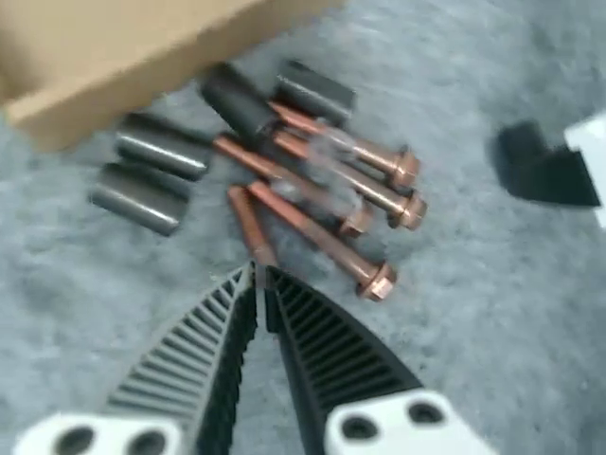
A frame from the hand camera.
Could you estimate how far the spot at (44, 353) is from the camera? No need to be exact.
6in.
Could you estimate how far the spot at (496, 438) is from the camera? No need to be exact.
7in.
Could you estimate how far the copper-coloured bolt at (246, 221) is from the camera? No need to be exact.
6in.
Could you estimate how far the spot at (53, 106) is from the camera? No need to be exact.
5in.
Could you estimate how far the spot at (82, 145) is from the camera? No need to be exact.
6in.
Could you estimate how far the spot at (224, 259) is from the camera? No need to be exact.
7in.
